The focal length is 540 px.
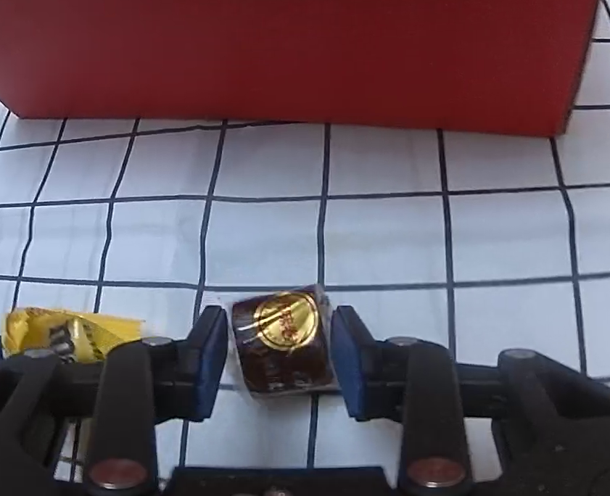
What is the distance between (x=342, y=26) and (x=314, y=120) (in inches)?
2.62

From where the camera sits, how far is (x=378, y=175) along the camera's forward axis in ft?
0.71

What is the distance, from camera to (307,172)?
224 mm

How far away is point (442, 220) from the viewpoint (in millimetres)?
204

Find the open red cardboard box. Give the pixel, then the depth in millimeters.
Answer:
(291,32), 172 millimeters

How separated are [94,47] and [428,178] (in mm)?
146

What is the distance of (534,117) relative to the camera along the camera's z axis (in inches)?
7.66

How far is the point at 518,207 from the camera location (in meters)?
0.20

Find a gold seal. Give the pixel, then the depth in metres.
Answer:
(282, 341), 0.147 metres

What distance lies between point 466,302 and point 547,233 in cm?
4.2

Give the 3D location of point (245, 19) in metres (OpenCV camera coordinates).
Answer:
(-0.020, -0.076, 0.168)

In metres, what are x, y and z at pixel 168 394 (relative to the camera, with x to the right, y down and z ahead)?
(-0.026, 0.029, 0.100)

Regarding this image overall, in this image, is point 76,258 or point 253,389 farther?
point 76,258

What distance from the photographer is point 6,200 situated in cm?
25.4

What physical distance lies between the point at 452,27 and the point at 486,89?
0.121ft

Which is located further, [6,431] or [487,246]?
[487,246]

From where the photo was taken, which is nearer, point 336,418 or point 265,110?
point 336,418

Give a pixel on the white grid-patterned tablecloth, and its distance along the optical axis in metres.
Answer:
[437, 236], 0.201 metres

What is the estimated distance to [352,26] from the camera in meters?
0.16

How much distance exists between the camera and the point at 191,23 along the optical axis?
0.17 m
